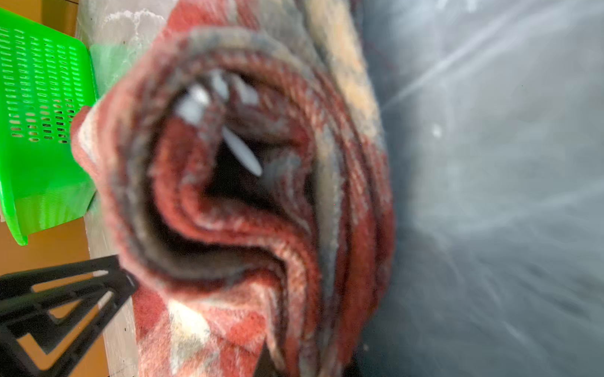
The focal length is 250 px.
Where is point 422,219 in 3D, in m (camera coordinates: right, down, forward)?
(0.035, 0.008, 0.072)

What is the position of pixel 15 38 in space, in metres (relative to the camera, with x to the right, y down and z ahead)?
(-0.336, -0.165, 0.295)

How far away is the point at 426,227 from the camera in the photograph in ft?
0.233

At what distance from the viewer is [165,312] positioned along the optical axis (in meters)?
0.159

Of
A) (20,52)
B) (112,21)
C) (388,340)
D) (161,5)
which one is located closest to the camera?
(388,340)

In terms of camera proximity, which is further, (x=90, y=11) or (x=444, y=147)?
(x=90, y=11)

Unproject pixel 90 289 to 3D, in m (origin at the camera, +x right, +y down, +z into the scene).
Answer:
(-0.136, 0.061, 0.166)

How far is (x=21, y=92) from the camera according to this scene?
11.28 inches

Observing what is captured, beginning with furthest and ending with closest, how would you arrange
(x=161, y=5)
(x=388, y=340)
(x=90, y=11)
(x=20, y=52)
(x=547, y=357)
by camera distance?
(x=90, y=11), (x=20, y=52), (x=161, y=5), (x=388, y=340), (x=547, y=357)

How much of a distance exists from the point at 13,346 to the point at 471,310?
223 mm

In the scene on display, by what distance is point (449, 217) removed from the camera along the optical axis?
0.218 ft

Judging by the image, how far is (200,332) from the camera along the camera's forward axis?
0.436ft

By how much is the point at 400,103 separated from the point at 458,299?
0.053m

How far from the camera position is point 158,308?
165mm

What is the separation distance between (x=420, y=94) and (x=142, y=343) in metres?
0.207

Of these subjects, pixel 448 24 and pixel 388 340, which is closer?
pixel 448 24

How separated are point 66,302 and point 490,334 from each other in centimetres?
21.6

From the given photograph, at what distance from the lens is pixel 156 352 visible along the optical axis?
0.512 feet

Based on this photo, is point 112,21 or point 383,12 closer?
point 383,12

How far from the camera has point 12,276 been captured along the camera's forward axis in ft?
0.631

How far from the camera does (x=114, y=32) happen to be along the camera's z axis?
0.269 metres

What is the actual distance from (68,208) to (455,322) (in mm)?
562

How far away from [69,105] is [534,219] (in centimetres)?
45.5
